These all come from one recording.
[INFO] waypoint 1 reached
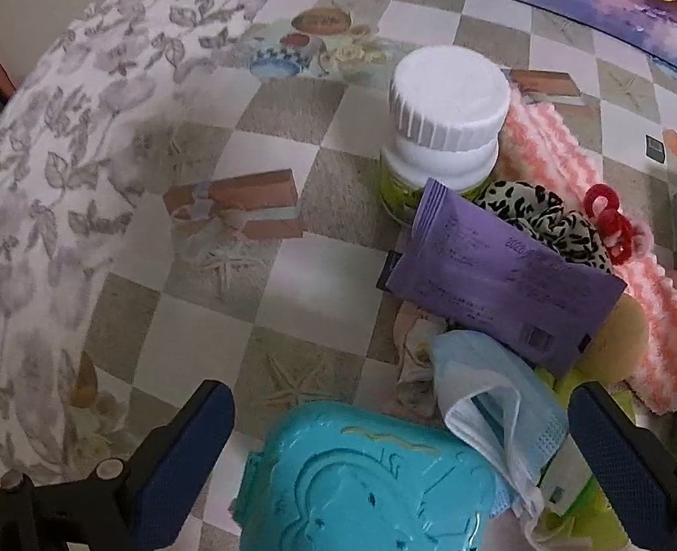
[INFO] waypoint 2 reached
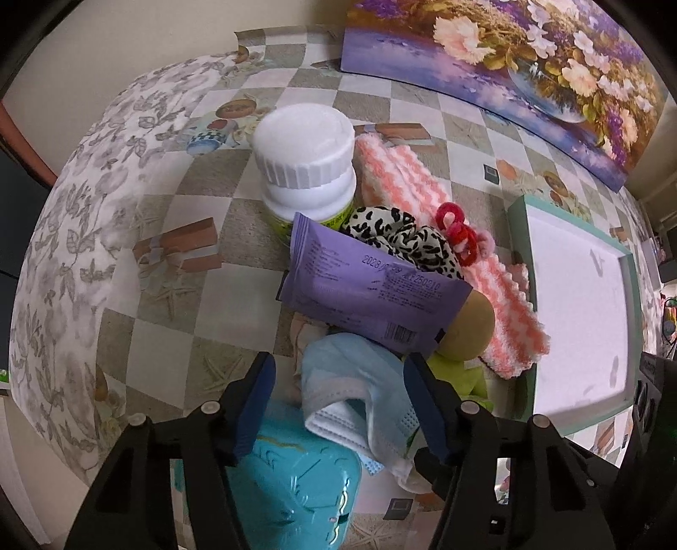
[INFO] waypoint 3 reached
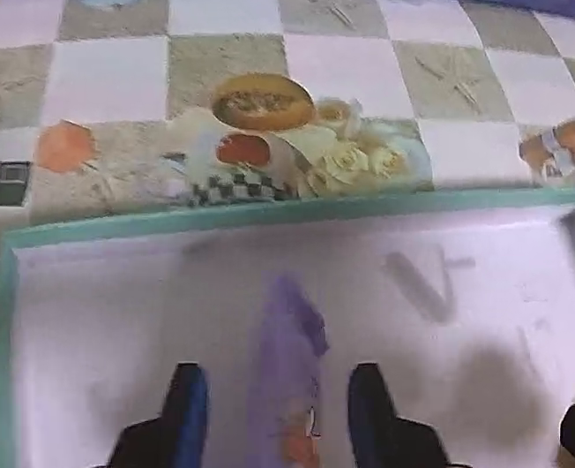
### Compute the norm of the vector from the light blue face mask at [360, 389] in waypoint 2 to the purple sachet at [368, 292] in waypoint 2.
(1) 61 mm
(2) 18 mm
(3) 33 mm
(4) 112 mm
(1)

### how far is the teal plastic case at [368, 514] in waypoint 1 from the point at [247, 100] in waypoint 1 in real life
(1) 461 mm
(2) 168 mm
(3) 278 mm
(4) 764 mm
(3)

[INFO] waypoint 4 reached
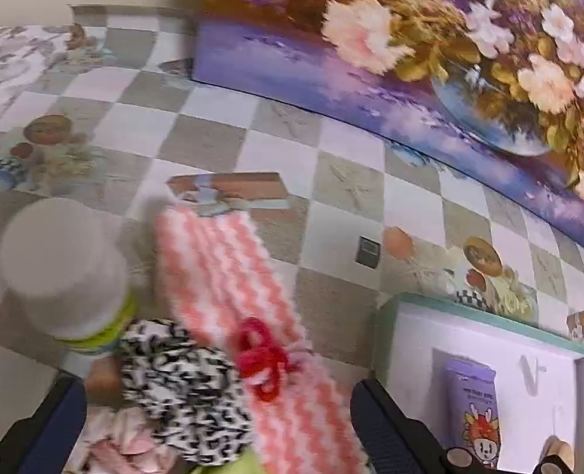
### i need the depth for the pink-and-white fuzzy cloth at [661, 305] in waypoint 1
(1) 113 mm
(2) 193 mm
(2)

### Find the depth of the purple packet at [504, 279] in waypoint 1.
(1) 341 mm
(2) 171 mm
(2)

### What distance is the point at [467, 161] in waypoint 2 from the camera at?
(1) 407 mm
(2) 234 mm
(2)

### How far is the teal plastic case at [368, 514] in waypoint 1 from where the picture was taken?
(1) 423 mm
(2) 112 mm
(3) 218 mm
(2)

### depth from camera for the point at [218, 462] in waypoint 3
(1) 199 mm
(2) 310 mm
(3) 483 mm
(1)

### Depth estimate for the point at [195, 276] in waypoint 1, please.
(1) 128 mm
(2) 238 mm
(2)

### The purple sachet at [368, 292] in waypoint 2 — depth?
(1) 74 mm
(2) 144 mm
(2)

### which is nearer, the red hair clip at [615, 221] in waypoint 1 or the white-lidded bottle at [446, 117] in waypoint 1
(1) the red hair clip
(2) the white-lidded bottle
(2)

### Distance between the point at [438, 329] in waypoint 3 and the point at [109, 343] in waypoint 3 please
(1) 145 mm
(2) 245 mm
(1)

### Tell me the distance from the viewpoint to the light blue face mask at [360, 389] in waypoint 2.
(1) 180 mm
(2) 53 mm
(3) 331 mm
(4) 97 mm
(4)

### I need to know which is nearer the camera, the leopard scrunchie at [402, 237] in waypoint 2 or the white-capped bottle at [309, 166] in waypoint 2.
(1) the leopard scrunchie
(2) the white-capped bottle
(2)

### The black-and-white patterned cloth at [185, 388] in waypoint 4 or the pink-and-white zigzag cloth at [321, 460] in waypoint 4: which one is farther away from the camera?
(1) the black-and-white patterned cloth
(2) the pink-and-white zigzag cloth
(2)

